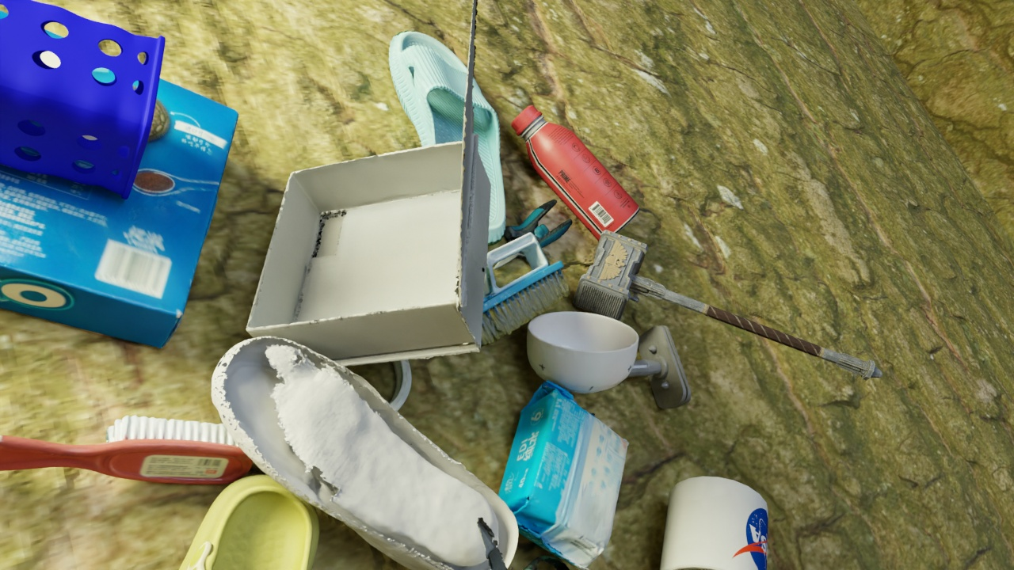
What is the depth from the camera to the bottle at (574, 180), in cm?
84.8
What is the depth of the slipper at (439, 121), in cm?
76.5
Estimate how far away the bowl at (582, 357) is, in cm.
69.2
